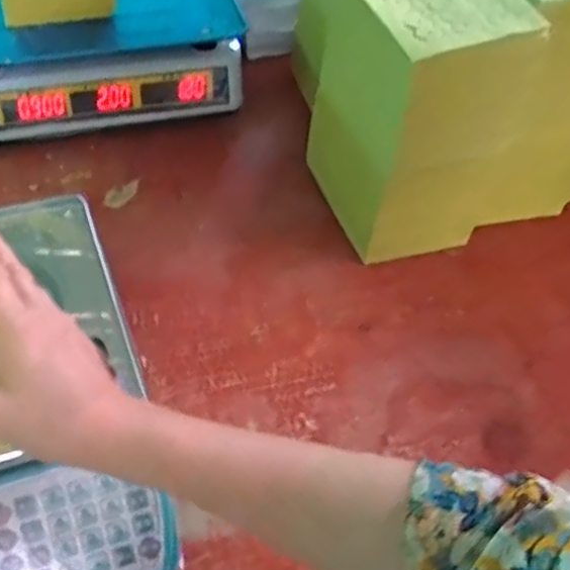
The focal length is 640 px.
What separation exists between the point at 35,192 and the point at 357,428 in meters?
0.428

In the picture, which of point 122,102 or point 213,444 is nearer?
point 213,444

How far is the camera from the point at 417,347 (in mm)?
618

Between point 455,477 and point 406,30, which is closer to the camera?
point 455,477

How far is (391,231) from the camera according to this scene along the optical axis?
0.647m

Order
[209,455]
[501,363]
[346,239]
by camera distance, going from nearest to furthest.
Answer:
[209,455], [501,363], [346,239]

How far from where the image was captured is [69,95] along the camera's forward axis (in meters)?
0.704

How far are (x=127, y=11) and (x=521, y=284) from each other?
52.5 cm

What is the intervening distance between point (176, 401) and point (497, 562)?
0.308 m

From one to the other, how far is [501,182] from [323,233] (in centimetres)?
32.0

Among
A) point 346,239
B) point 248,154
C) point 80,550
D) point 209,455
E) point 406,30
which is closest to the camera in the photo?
point 209,455

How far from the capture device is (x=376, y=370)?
59.4 centimetres

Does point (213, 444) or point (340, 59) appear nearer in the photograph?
point (213, 444)

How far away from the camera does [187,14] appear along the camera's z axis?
753mm

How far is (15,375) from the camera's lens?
0.335m

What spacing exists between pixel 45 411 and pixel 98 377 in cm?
4.3

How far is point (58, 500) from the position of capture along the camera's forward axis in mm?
414

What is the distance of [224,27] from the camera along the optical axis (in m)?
0.741

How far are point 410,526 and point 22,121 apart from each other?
586 mm

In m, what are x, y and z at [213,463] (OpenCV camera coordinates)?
(-0.040, 0.099, 0.348)

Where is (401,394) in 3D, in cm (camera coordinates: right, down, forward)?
(10.3, 9.9, 58.1)

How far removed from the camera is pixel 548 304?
0.655 m

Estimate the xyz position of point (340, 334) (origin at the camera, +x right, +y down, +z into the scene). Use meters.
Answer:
(0.051, 0.048, 0.616)
